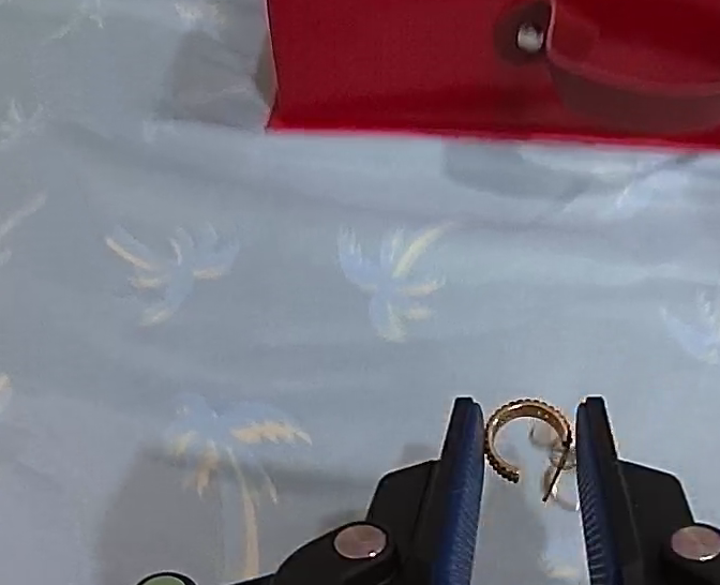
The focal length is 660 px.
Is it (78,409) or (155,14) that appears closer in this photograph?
(78,409)

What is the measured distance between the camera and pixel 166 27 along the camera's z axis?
1.046 feet

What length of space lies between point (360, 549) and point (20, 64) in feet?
1.08

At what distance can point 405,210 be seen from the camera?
22.8cm

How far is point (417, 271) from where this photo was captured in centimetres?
21.2

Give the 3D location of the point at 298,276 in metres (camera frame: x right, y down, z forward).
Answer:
(-0.020, -0.005, 0.214)

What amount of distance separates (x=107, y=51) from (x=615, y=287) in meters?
0.27

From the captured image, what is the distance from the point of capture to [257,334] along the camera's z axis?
200mm

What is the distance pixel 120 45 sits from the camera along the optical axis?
0.31 meters

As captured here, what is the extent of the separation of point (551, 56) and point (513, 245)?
0.06m

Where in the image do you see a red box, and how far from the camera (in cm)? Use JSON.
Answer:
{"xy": [421, 54], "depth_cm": 22.9}

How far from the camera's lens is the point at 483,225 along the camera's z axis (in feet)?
0.73

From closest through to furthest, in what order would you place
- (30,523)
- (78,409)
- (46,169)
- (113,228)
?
(30,523) → (78,409) → (113,228) → (46,169)

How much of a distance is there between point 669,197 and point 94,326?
0.689 feet

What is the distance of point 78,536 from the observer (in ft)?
0.53

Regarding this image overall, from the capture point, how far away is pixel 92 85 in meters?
0.29

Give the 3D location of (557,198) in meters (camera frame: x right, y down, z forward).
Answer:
(0.071, -0.034, 0.228)

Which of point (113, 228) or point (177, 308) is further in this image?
point (113, 228)

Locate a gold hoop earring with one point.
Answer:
(504,439)
